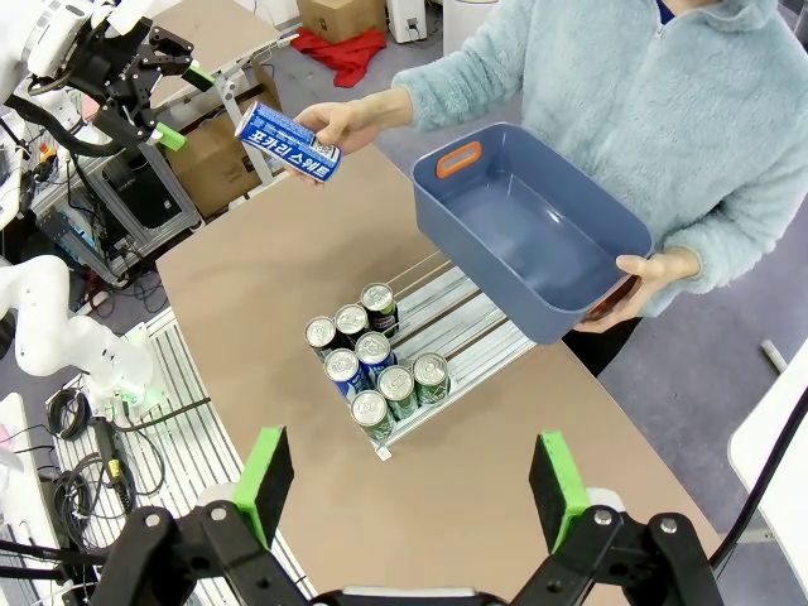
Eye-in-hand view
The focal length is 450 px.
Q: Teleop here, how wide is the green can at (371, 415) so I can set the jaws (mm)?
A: about 46 millimetres
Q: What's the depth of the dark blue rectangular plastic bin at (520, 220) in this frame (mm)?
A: about 629 millimetres
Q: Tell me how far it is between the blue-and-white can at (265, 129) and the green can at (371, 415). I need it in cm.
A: about 40.1 centimetres
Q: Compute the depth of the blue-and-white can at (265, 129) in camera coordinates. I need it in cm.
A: about 48.6 centimetres
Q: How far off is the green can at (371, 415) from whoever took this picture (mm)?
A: about 622 millimetres
